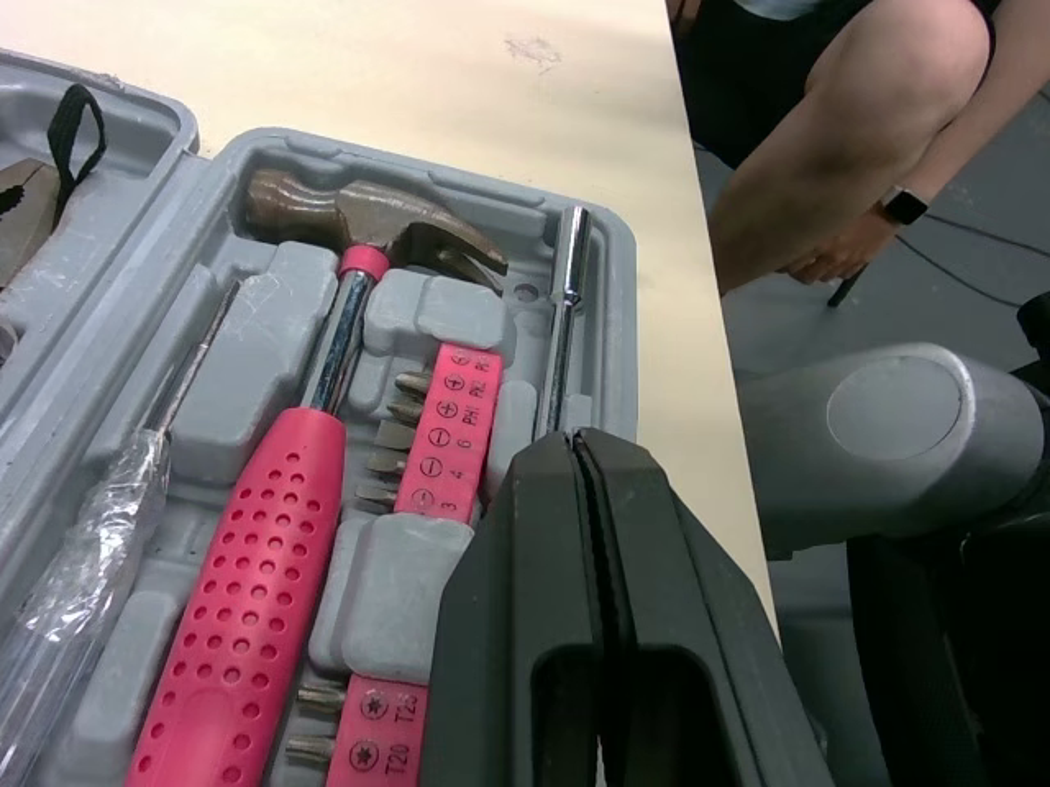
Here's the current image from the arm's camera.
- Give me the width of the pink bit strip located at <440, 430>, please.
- ~1.6 centimeters.
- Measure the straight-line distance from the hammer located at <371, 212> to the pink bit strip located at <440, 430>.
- ~7.0 centimeters.
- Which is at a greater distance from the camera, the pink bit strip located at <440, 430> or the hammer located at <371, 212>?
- The hammer.
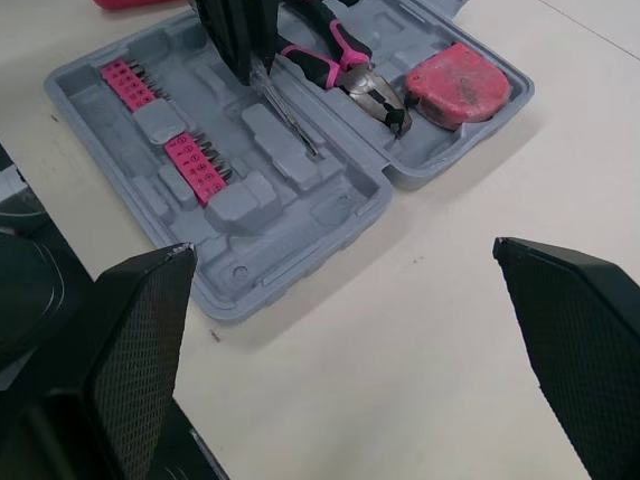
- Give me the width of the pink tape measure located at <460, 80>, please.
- ~5.8 centimeters.
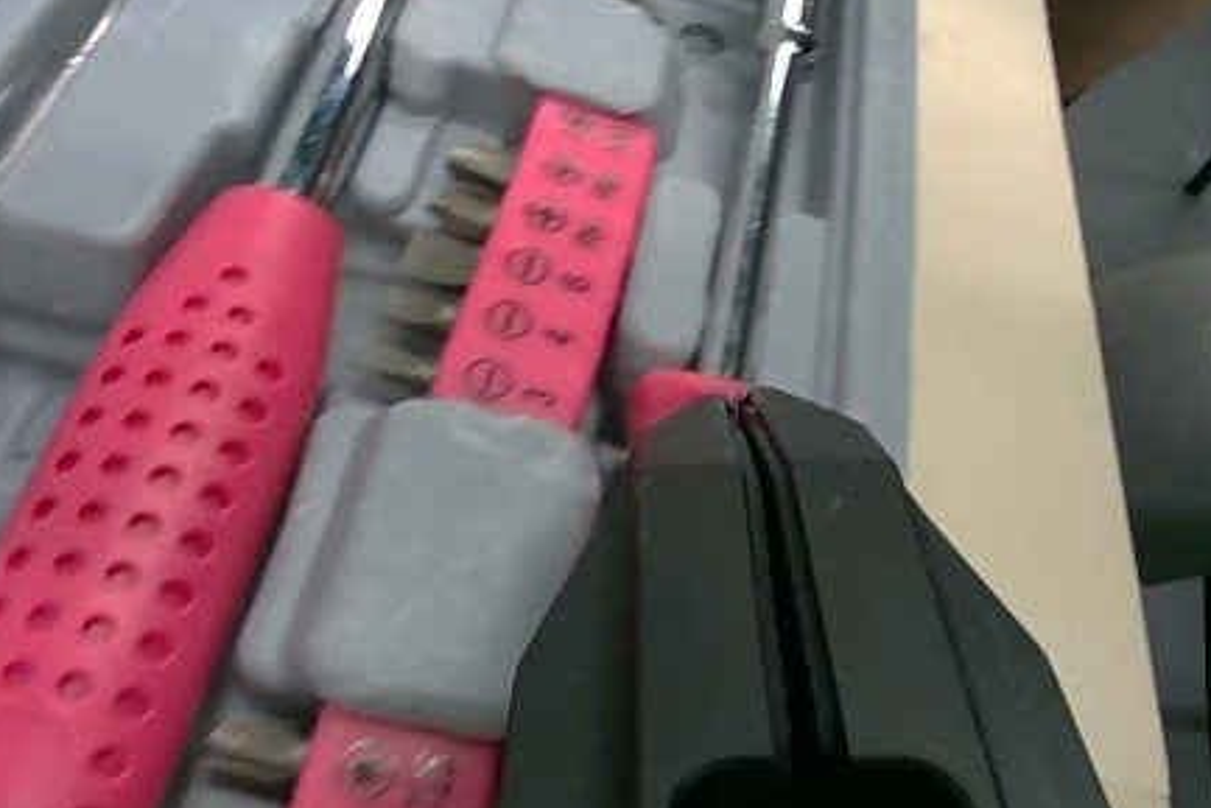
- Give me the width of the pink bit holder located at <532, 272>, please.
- ~1.6 centimeters.
